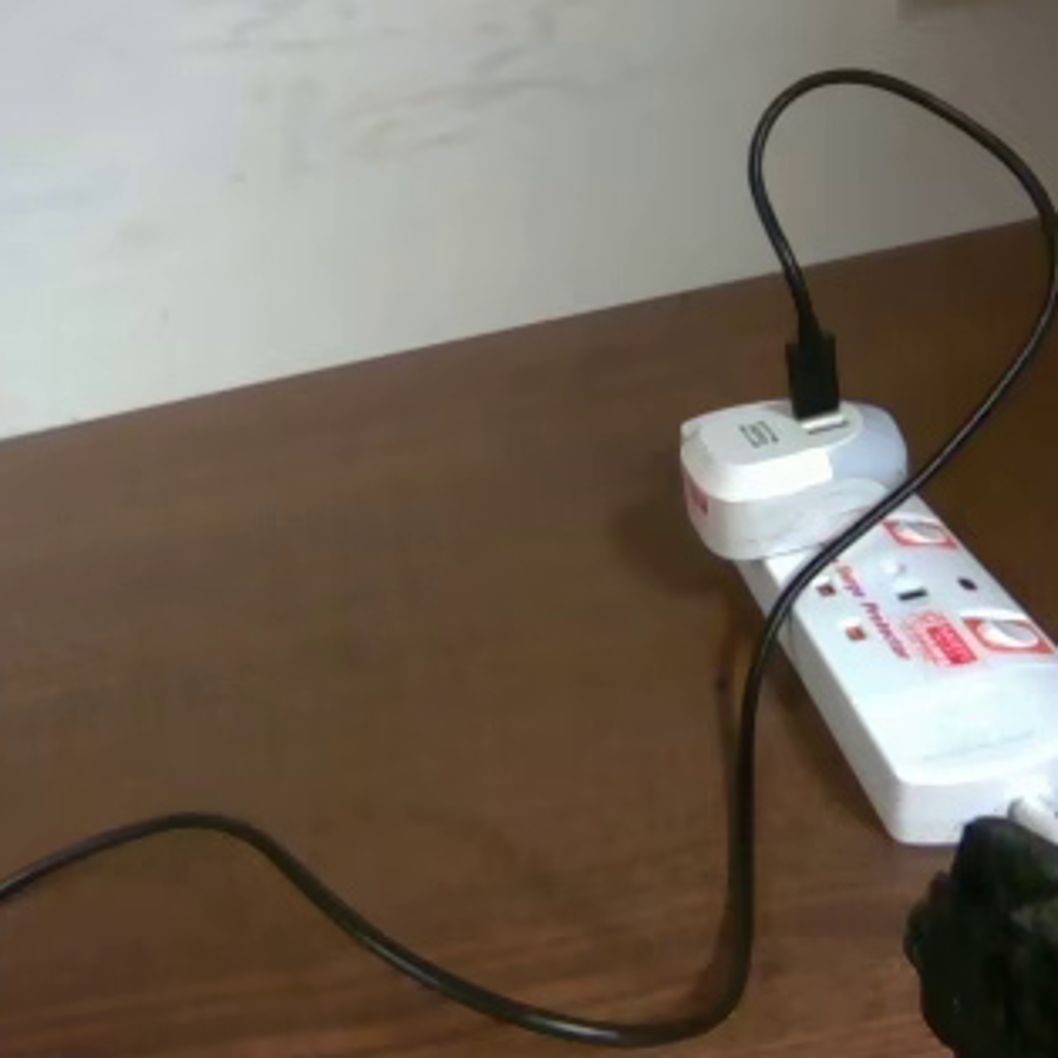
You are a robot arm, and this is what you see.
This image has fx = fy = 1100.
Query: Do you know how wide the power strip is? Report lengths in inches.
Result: 3.6
